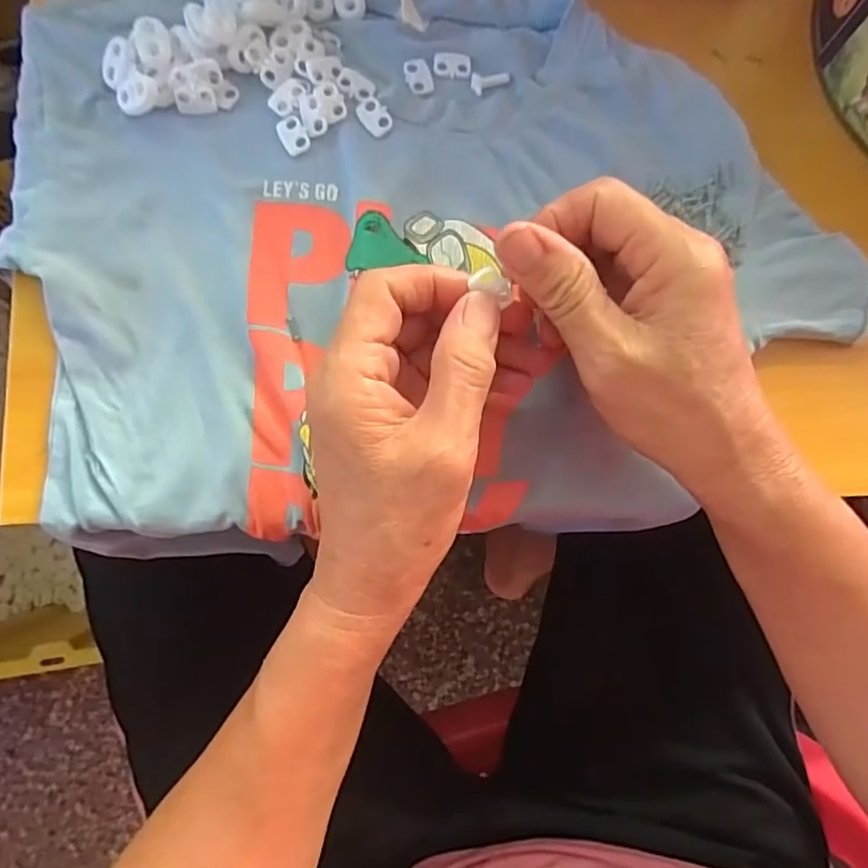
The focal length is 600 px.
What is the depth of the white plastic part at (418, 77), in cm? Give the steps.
Endpoints: (418, 58), (418, 95)
Physical size ≈ 1.9 cm
Apparent size = 95 - 58 = 37 px
Distance = focal length × physical size / apparent size = 600 × 1.9 / 37 = 30.8 cm
